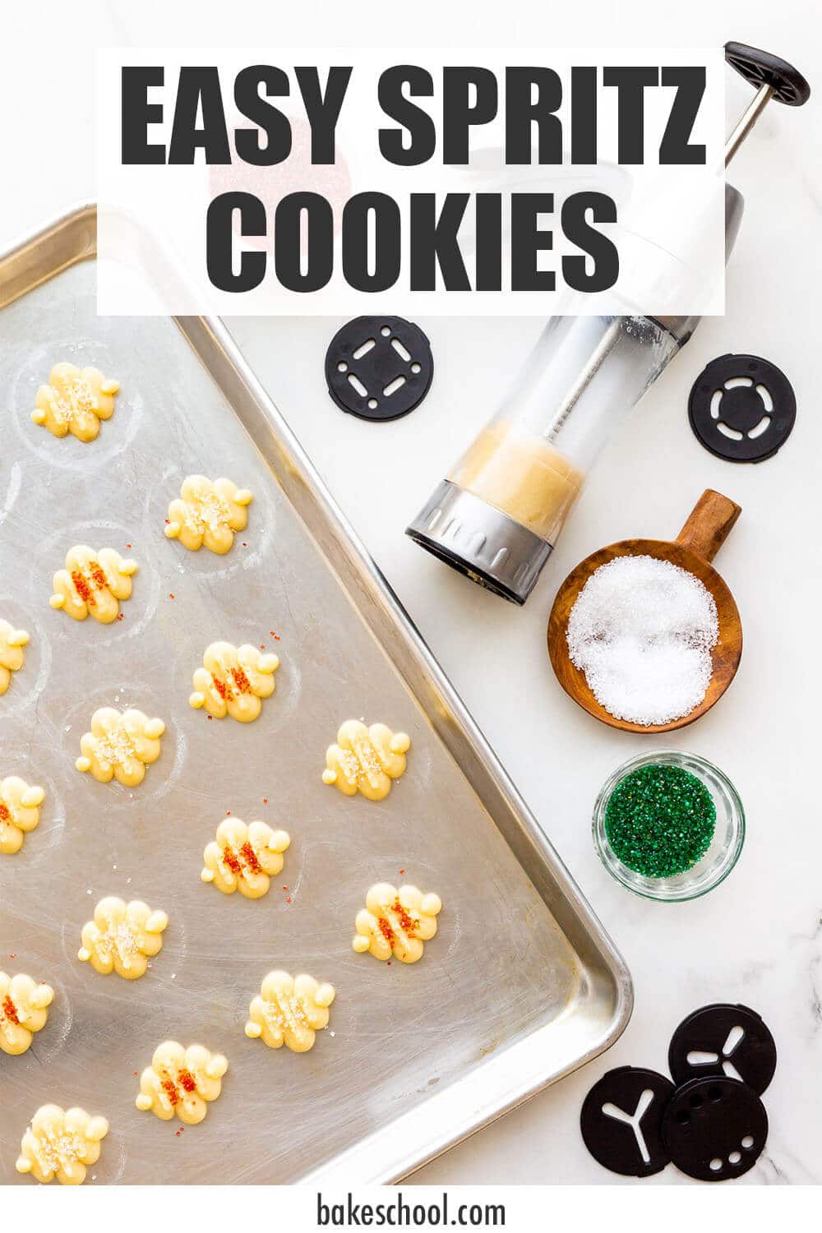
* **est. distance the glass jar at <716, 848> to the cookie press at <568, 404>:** 9.1 inches.
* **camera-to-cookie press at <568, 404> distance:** 31.1 inches.
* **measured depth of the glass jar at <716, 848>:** 31.7 inches.
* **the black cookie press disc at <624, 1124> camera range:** 32.0 inches.
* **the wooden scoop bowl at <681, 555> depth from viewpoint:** 31.6 inches.
